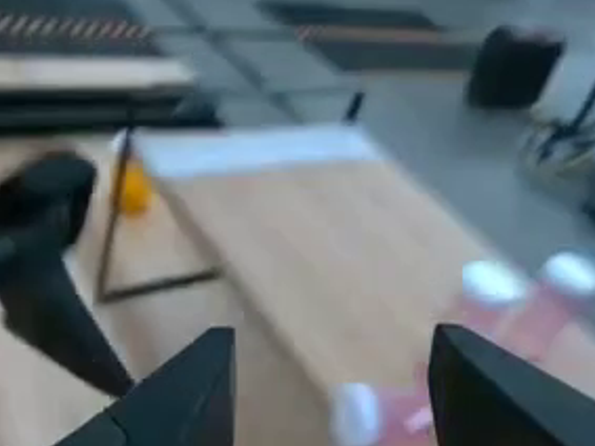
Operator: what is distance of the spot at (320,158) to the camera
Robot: ~506 millimeters
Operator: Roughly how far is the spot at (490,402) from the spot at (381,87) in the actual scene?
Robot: ~3456 millimeters
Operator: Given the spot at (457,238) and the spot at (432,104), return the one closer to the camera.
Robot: the spot at (457,238)
